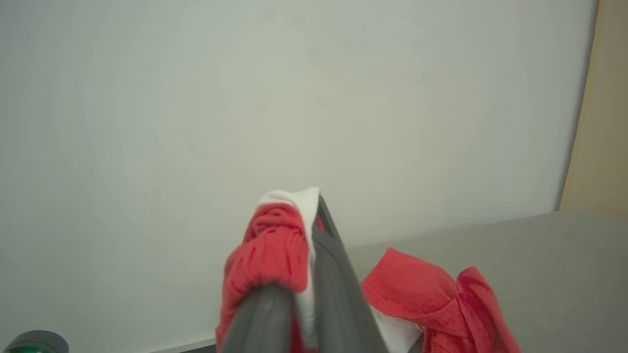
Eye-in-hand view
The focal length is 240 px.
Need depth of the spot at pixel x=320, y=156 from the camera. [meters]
Approximately 0.598 m.
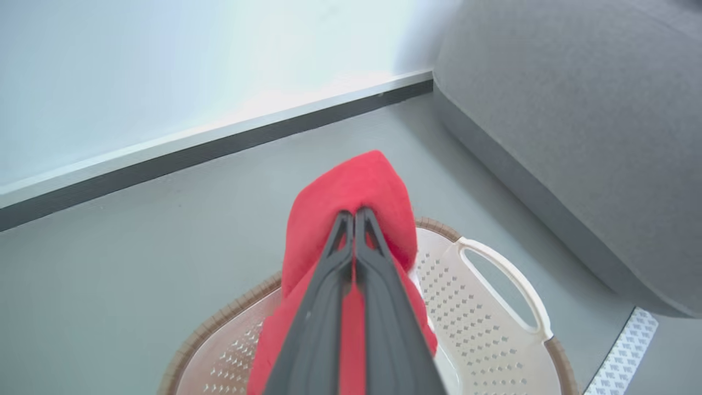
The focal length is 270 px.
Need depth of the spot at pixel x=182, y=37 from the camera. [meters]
Approximately 0.311 m.
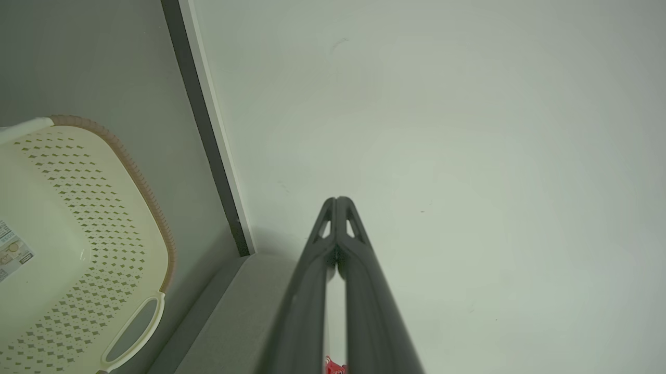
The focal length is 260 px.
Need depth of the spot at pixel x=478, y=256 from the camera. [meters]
Approximately 0.468 m.
